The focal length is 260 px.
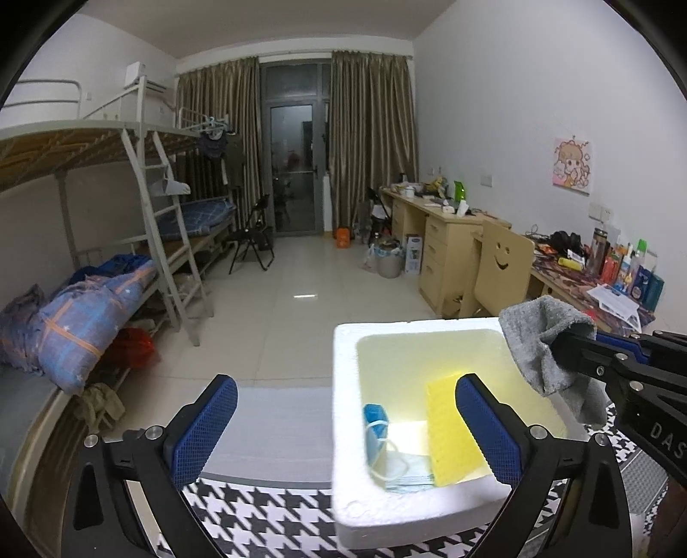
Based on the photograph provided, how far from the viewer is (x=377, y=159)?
3162mm

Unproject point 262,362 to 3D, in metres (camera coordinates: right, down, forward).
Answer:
(-0.484, 0.371, 1.475)

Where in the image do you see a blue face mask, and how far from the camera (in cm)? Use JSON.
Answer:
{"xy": [378, 429], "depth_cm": 19.4}

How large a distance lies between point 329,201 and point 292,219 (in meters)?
0.596

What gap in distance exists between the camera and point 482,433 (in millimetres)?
80

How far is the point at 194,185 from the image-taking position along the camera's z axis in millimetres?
2982

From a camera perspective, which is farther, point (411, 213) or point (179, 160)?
point (179, 160)

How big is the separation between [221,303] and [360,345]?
2116 mm

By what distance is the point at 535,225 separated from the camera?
1.256m

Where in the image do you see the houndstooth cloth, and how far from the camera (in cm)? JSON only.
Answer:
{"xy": [266, 515], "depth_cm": 20.0}

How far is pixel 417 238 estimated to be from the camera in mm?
2369

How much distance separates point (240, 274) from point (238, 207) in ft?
3.993

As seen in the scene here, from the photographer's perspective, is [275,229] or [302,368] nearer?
[302,368]

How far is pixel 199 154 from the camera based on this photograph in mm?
2795

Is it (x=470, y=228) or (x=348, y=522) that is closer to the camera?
(x=348, y=522)

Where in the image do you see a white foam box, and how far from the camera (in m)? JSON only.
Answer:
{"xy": [344, 429], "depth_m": 0.143}

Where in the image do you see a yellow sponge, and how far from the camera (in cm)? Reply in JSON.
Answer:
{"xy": [447, 434], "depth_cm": 22.8}

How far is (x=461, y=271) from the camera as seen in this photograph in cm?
170.4

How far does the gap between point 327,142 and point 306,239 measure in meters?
1.395

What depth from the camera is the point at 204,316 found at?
1889mm

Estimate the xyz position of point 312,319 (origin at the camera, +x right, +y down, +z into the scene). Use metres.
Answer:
(-0.235, 0.151, 1.881)
